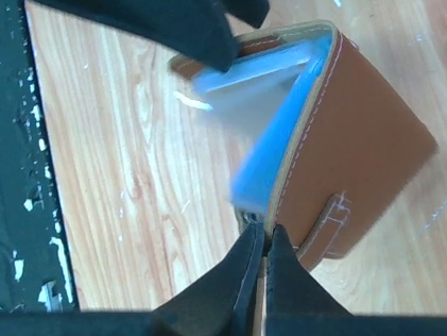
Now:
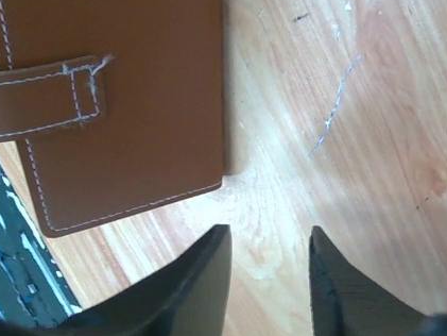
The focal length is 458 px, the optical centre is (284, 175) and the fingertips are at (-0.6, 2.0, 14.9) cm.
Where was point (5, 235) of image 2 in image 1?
[16, 285]
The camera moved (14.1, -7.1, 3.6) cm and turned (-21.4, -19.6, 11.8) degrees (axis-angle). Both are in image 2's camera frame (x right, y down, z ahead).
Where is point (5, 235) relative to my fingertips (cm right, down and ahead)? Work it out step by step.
Same point in image 1: (16, 285)
Lens distortion: small
Corrected for the turn = (16, 285) rotated by (21.4, 19.6, -11.8) degrees = (209, 139)
Parallax in x = 209 - 5 = 204 px
Pixels from centre = 209 - 284 = -75 px
Depth = (focal length × move right - pixels from centre × move ahead) / parallax = (458 × 14.1 - (-75) × 3.6) / 204 = (6457.8 - (-270)) / 204 = 6727.8 / 204 = 33.0 cm
Right of the camera ≈ -20.3 cm
Down from the camera ≈ 4.4 cm
Offset = (right, down, depth) - fingertips = (-20.3, 4.4, 33.0) - (-0.6, 2.0, 14.9) = (-19.7, 2.4, 18.1) cm
Between the fingers? no
